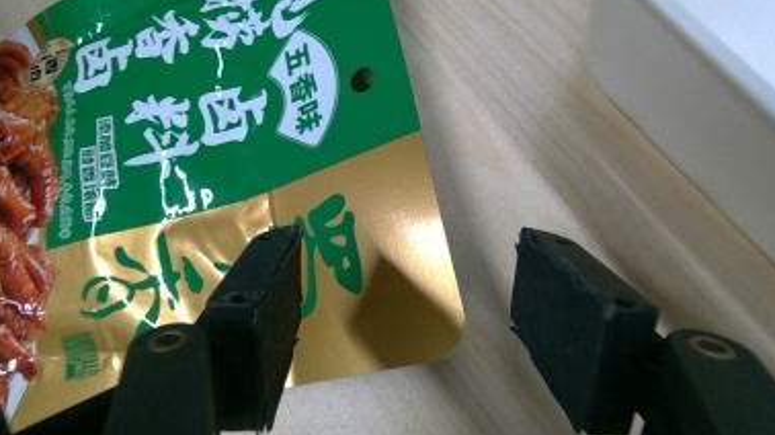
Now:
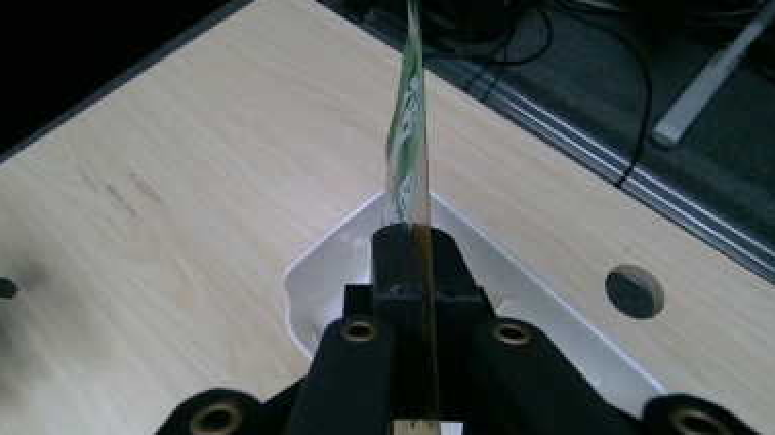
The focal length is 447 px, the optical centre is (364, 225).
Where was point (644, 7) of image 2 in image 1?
out of view
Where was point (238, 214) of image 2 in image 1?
out of view
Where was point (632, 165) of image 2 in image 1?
out of view
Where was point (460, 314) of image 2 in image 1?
on the gripper
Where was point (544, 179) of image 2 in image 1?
out of view
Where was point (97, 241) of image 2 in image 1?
out of view
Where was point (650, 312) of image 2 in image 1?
out of view
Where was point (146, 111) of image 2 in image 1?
out of view
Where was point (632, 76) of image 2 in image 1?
out of view
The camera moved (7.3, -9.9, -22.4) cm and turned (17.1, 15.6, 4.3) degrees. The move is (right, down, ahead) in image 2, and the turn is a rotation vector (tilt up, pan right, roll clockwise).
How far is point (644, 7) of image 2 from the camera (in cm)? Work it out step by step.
In image 1: out of view, so can't triangulate
Depth by eye ≈ 148.7 cm
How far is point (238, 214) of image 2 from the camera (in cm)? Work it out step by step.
In image 1: out of view, so can't triangulate
Depth by eye ≈ 42.9 cm
